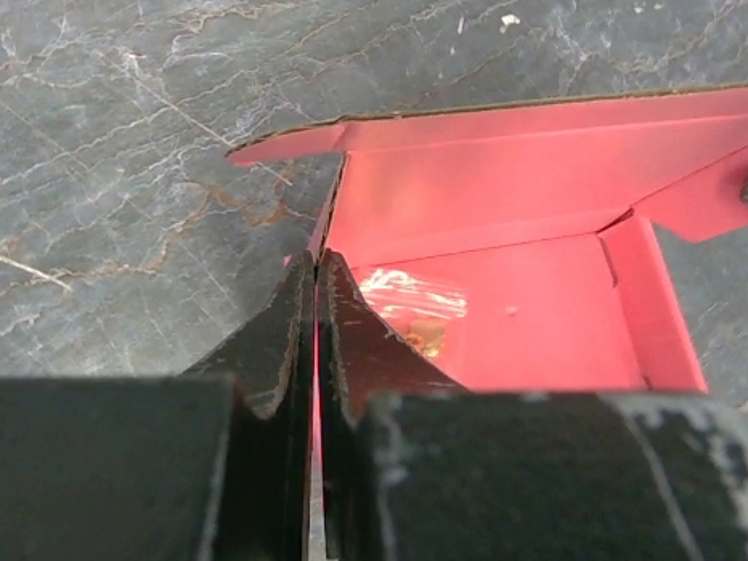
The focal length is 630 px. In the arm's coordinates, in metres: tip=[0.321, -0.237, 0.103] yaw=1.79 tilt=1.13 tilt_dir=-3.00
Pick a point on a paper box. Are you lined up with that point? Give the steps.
Paper box: at (493, 233)
Going straight down, the gripper lands at: (283, 303)
Error right in the image: about 0.073 m
Error up in the image: about 0.023 m
Image right, in the arm's axes = (cos(yaw), sin(yaw)) = (cos(1.79), sin(1.79)) = (-0.217, 0.976)
Image up, in the arm's axes = (-sin(yaw), cos(yaw)) = (-0.976, -0.217)
Move = error right * image right + error up * image up = 0.073 * (-0.217, 0.976) + 0.023 * (-0.976, -0.217) = (-0.038, 0.066) m
Target = tip + move = (0.321, -0.237) + (-0.038, 0.066) = (0.283, -0.171) m
Distance to move = sqrt((-0.038)^2 + 0.066^2) = 0.076 m
Lined up (within 0.02 m)? 0.076 >= 0.02, so no
